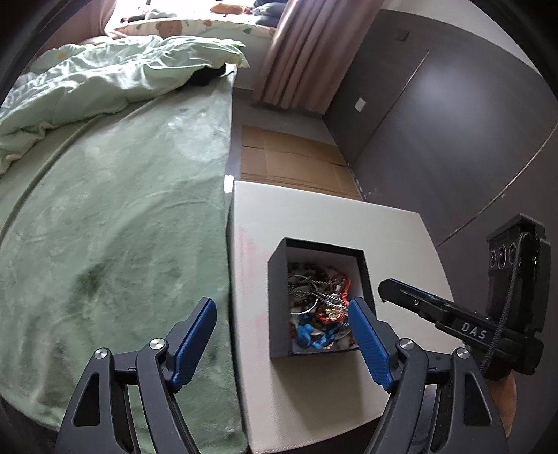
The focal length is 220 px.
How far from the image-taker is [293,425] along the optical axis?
16.0cm

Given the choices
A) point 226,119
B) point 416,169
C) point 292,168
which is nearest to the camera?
point 226,119

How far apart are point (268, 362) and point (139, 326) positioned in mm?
136

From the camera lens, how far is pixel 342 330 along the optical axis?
202 mm

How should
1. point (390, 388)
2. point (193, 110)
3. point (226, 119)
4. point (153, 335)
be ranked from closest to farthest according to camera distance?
point (390, 388), point (153, 335), point (193, 110), point (226, 119)

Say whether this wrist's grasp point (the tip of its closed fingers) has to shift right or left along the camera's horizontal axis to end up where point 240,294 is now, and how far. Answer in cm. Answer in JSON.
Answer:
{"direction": "left", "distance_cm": 4.2}

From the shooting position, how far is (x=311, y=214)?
318 mm

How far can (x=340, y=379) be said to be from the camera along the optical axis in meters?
0.202

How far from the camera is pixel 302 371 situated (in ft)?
0.646

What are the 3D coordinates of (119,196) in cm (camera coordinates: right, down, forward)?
(-21.6, -6.3, 22.5)

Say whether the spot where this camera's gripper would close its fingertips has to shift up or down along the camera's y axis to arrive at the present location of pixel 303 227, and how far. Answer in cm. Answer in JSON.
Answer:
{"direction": "up", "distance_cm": 5.7}

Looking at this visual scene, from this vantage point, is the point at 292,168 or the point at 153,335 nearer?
the point at 153,335

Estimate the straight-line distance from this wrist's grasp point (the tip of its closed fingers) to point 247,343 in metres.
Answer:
0.098

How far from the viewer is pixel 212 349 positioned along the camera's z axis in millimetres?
185

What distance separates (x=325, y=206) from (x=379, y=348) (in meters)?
0.285

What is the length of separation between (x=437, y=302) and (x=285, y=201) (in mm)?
244

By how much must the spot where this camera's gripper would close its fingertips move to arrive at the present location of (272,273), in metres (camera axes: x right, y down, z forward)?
(-0.008, -0.003, 0.097)

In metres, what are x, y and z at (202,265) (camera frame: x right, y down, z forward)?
(-0.086, 0.025, 0.227)

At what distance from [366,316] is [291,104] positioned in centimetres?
163.1

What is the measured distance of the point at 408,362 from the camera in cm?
6.0

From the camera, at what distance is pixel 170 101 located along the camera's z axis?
376 mm

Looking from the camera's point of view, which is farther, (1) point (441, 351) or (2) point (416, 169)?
(2) point (416, 169)

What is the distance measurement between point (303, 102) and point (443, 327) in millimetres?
1689

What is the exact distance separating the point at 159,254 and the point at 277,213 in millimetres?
164

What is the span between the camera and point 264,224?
27.9cm

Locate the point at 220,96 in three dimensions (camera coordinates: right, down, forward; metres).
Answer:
(-0.159, -0.391, 0.461)

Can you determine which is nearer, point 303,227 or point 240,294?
point 240,294
